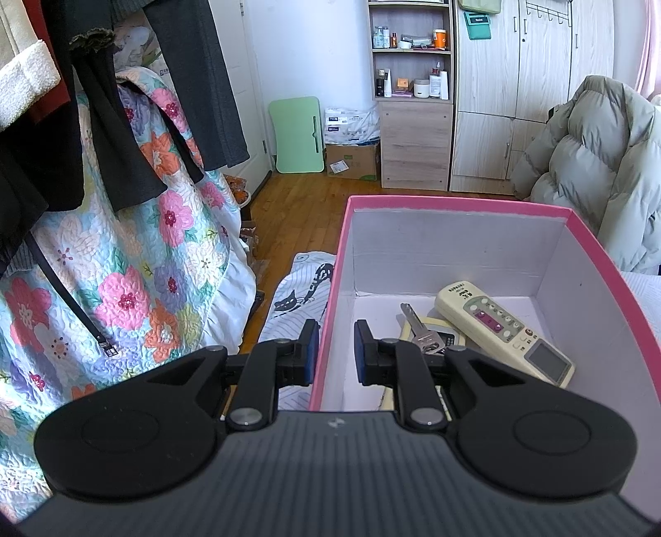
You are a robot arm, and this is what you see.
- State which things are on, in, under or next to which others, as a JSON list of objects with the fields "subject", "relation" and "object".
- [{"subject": "cream remote", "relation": "in", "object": "white box with pink rim"}, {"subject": "keys", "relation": "in", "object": "white box with pink rim"}, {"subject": "keys", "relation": "next to", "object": "cream remote"}, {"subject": "bottles", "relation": "on", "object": "shelves"}, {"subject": "cardboard box", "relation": "on", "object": "wooden floor"}]
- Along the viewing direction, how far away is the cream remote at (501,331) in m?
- 0.217 meters
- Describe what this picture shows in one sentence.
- A black gripper is held over an open white box with a pink rim containing a cream remote and some keys, in a room with hanging clothes, a floral quilt, wooden flooring and pale cabinets.
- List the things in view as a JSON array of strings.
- ["black gripper", "white box with pink rim", "cream remote", "keys", "floral quilt", "hanging dark clothes", "grey puffer jacket", "green folded board with a handle", "cardboard box", "shelves", "bottles", "pale wooden cabinets", "white door", "wooden floor"]
